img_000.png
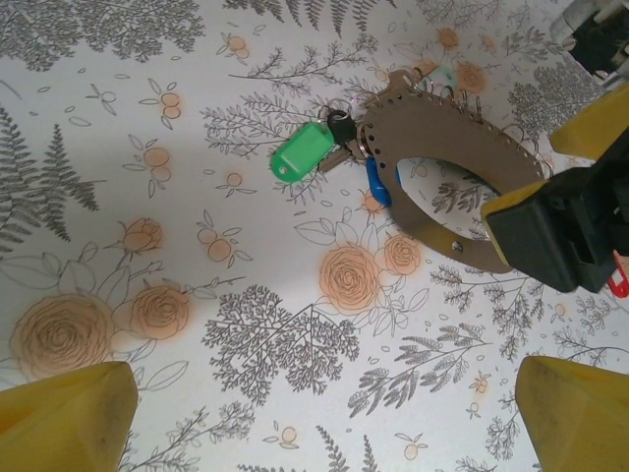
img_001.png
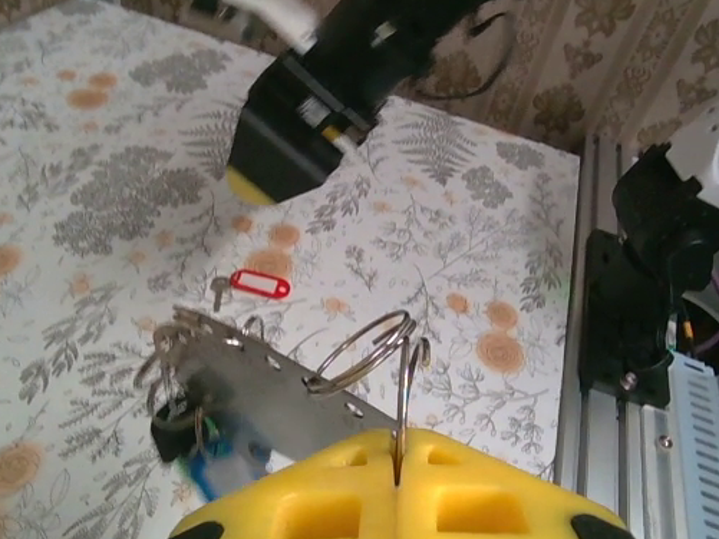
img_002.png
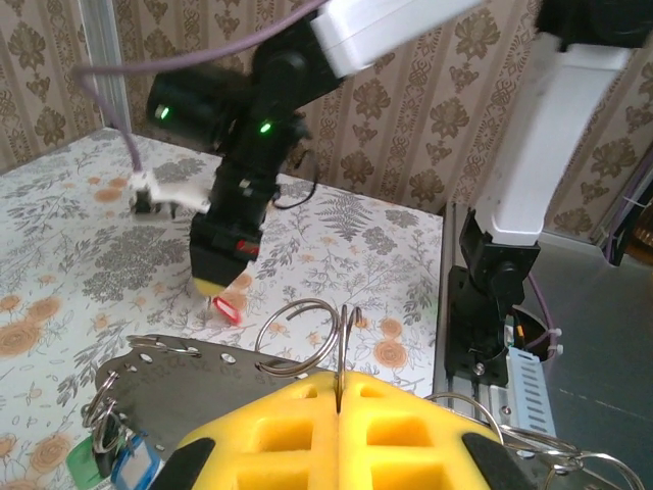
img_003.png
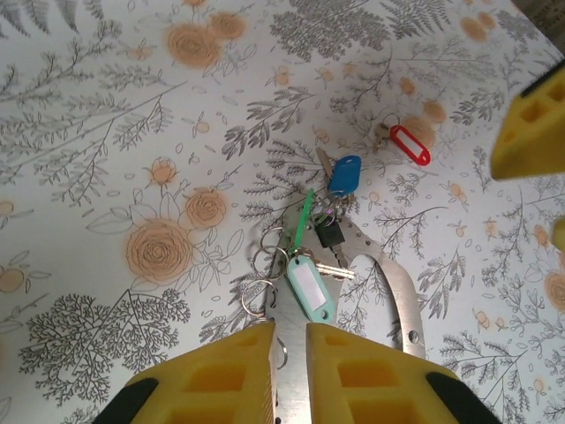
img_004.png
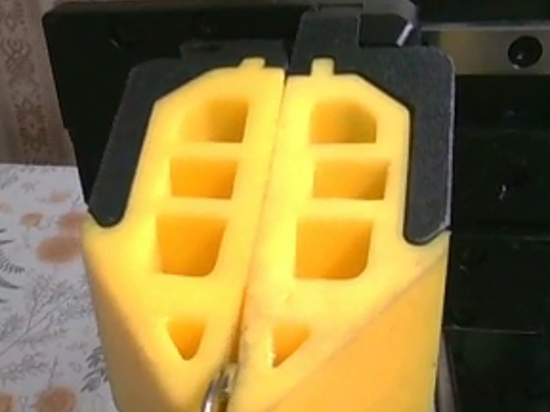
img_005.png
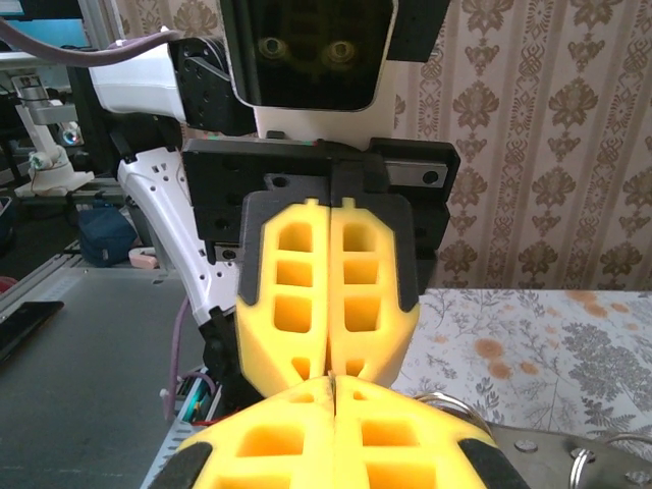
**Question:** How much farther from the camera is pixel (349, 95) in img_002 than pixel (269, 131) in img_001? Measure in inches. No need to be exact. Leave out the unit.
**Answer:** 16

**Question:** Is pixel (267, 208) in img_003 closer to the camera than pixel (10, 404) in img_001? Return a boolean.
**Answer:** True

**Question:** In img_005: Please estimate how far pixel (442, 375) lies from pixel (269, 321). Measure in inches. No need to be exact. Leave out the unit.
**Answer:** 19

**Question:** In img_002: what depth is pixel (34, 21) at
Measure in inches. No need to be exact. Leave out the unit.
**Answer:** 26

